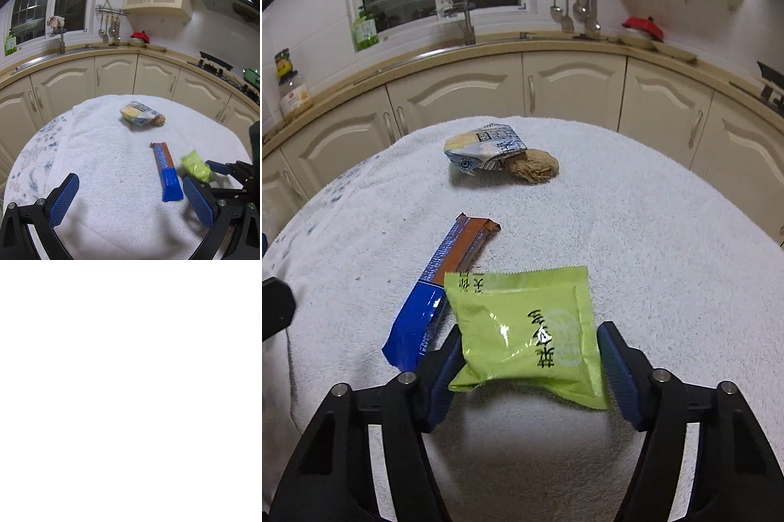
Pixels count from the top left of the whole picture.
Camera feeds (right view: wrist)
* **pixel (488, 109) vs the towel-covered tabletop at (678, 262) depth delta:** 569mm
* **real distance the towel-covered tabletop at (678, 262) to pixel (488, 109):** 793mm
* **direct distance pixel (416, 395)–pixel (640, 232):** 161mm
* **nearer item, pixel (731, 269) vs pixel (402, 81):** pixel (731, 269)
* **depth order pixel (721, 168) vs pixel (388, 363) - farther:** pixel (721, 168)
